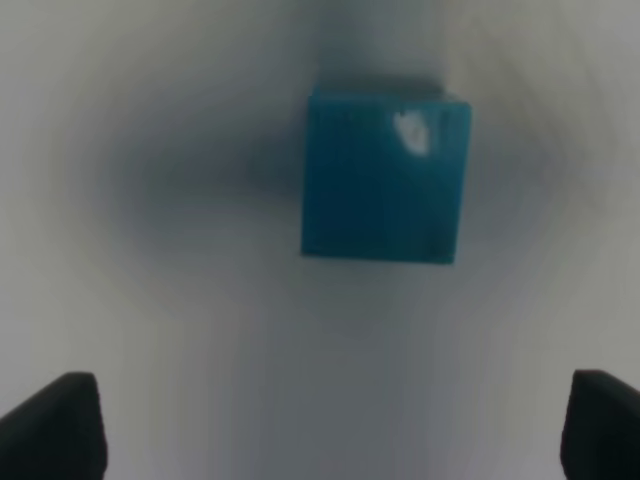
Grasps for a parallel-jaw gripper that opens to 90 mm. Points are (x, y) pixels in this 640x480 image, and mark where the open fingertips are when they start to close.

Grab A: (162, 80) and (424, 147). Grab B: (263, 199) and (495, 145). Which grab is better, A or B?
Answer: B

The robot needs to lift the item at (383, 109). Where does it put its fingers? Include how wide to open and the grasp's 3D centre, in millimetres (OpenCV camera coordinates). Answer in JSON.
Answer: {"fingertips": [[270, 160], [482, 165]], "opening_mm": 64, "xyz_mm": [18, -17, 150]}

